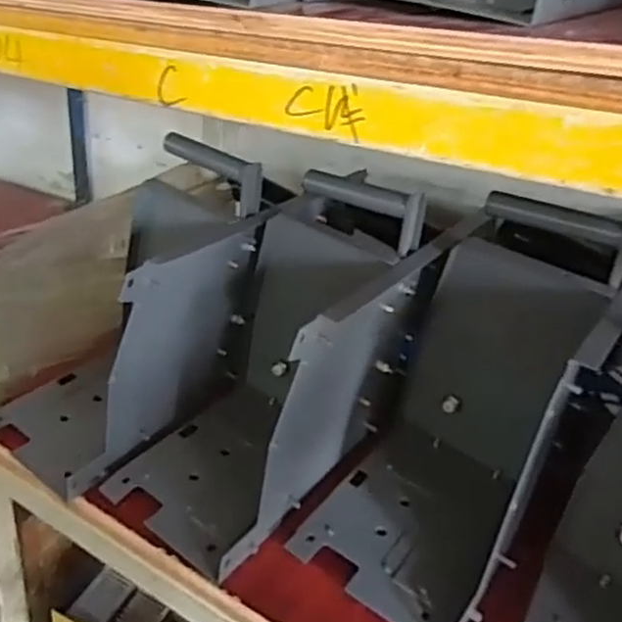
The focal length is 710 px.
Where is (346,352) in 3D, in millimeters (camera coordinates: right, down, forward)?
(32, 37, 688)

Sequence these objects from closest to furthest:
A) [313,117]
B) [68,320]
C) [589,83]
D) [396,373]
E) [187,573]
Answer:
[589,83] < [313,117] < [187,573] < [396,373] < [68,320]

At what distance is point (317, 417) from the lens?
2.284 ft

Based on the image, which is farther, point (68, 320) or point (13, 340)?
point (68, 320)

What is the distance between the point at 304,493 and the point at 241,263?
26.0 centimetres

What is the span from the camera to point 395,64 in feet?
1.26

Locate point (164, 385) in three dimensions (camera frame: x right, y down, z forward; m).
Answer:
(-0.166, 0.081, 0.795)

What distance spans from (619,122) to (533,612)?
47.3cm

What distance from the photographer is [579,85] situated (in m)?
0.34

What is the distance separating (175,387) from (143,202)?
231 millimetres

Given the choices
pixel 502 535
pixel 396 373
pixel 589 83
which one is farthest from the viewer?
pixel 396 373

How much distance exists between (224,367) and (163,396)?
99 mm

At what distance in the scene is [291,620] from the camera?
642mm

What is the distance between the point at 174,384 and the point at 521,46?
1.893 feet

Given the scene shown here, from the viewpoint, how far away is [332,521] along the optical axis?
28.38 inches

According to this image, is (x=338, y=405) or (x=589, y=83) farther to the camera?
(x=338, y=405)

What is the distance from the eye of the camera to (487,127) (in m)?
0.36

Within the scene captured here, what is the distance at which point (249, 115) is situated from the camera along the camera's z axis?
44.3 cm

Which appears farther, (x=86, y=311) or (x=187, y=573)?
(x=86, y=311)

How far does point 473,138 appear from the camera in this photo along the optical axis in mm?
370

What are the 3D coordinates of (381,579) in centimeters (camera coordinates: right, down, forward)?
(6.1, 23.9, 67.4)

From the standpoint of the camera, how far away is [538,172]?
360 millimetres

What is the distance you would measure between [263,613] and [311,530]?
8.9cm
